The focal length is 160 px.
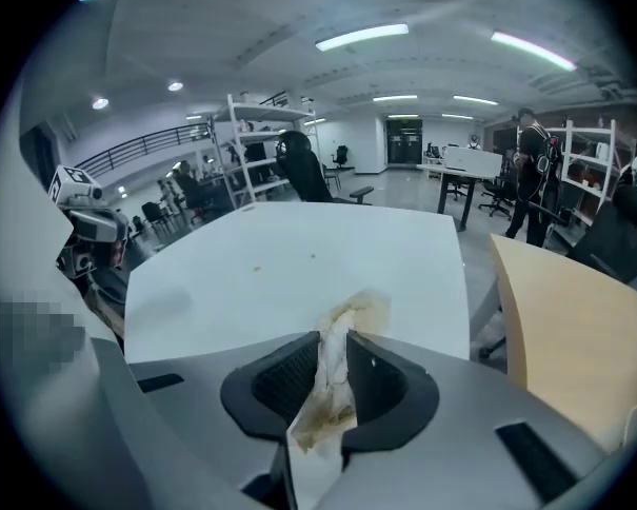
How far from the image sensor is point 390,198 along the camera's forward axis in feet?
9.976

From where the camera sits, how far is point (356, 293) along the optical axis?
182 millimetres

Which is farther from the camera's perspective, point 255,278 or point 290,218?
point 290,218

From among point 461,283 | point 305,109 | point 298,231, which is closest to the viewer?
point 461,283

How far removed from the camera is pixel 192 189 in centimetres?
267.6

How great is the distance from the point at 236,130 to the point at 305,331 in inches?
97.57

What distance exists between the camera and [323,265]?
240mm

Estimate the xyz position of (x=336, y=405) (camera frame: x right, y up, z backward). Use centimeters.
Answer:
(1.0, -9.9, -8.1)

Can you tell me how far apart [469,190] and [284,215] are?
225.0 centimetres

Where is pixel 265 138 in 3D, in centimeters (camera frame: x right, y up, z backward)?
(-91.4, 195.4, -230.1)

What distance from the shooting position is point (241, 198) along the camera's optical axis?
2467mm

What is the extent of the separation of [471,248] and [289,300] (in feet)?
6.709

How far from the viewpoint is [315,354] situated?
95 millimetres

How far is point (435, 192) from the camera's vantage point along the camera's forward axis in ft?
10.153

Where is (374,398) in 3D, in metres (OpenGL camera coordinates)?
(0.027, -0.073, -0.061)

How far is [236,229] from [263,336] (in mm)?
391

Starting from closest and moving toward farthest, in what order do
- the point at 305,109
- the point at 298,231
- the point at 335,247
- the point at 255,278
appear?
1. the point at 255,278
2. the point at 335,247
3. the point at 298,231
4. the point at 305,109

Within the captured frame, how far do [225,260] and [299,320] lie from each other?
228 millimetres

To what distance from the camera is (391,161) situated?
5.396m

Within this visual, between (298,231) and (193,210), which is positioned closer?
(298,231)

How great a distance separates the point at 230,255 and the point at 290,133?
0.946 m

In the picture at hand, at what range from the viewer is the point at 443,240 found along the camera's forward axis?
0.775 feet

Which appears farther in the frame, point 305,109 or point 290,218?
point 305,109
